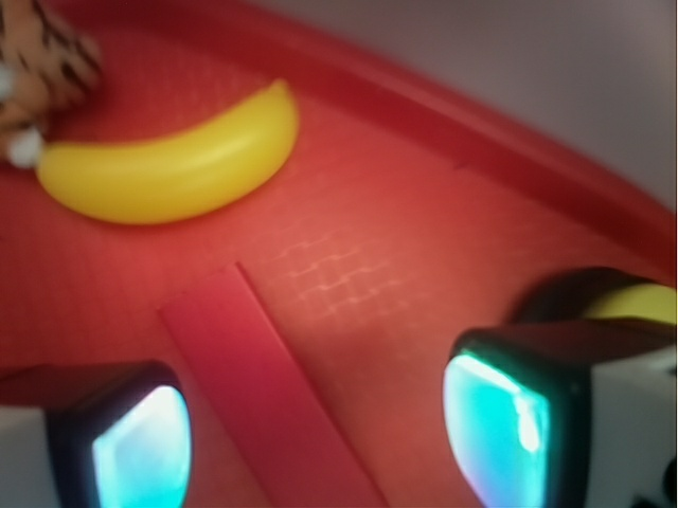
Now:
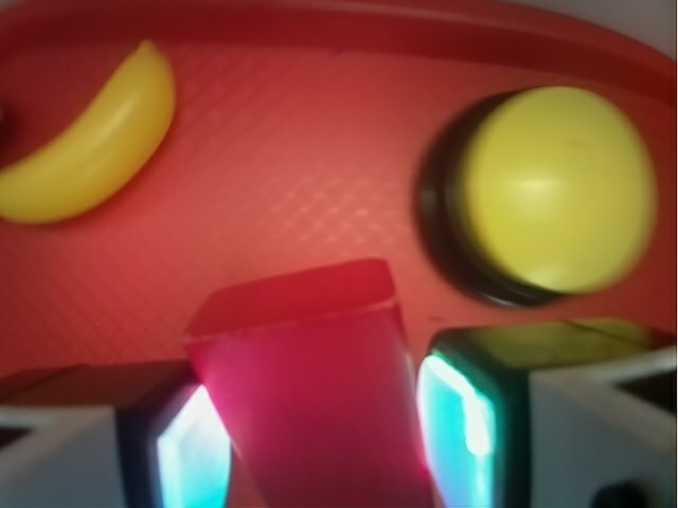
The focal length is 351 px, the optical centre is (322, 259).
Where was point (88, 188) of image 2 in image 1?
[161, 205]
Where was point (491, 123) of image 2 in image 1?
[610, 301]
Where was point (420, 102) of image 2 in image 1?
[525, 244]
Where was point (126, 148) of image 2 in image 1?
[222, 180]
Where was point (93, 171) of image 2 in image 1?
[176, 191]
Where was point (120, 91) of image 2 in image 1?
[241, 120]
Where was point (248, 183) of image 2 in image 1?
[330, 263]
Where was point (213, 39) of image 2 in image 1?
[347, 106]
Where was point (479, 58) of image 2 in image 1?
[589, 222]
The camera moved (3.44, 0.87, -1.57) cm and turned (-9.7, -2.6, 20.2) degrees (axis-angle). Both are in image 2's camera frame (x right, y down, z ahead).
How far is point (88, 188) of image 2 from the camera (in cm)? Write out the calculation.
Same point in image 1: (161, 205)
Lens distortion: too large to triangulate
Depth by eye: about 12.4 cm
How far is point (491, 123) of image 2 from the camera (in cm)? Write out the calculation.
Same point in image 1: (610, 301)
Lens distortion: too large to triangulate
Depth by eye: about 11.1 cm
